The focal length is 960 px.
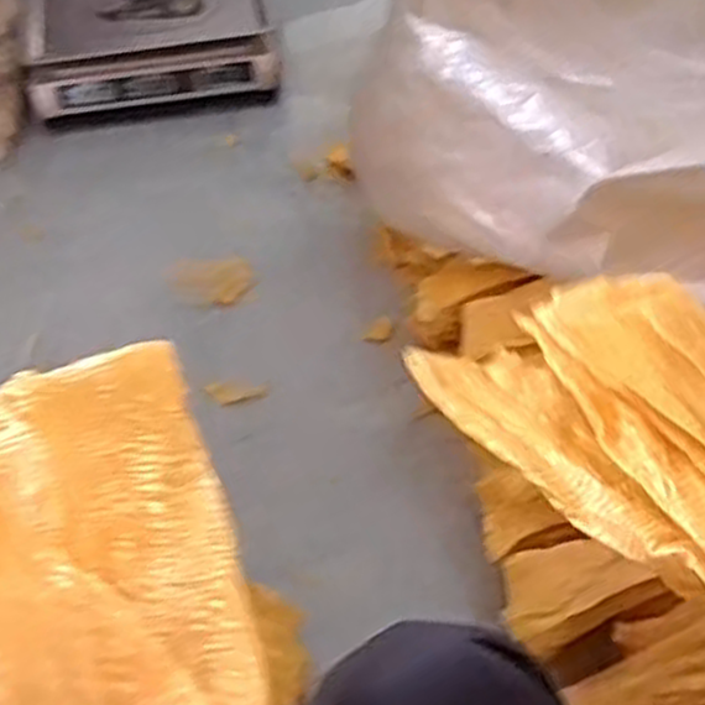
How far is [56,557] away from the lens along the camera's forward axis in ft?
1.35

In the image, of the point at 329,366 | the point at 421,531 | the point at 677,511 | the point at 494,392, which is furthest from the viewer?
the point at 329,366

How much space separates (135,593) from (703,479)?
25.3cm

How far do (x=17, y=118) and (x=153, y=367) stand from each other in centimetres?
85.6

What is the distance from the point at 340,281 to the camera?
42.34 inches

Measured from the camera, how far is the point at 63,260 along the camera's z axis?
3.626 ft

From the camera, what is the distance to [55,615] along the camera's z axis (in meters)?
0.39

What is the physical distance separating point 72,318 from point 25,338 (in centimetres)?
5.6

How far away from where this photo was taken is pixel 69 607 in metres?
0.40

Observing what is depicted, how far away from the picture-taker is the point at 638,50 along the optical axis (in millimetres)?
760

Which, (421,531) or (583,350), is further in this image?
(421,531)

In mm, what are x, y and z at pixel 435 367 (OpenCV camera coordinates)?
(49, 9, 568)

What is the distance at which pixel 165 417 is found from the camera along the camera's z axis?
46.0 cm

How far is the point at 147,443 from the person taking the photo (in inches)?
17.87

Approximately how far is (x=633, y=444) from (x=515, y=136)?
0.33 meters

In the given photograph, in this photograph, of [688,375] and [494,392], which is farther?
[494,392]

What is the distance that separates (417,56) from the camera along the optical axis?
0.84 m

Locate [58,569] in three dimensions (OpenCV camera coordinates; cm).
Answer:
(-12.5, 9.2, 40.7)

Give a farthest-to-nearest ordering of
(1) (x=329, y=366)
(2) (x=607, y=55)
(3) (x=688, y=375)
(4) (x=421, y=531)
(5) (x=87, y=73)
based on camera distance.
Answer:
(5) (x=87, y=73), (1) (x=329, y=366), (4) (x=421, y=531), (2) (x=607, y=55), (3) (x=688, y=375)

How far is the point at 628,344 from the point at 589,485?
0.244ft

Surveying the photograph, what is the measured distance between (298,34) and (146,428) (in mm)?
1161

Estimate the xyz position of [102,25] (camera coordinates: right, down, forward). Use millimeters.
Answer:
(-328, -428, 1227)

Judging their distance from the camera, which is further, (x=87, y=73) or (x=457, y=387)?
(x=87, y=73)
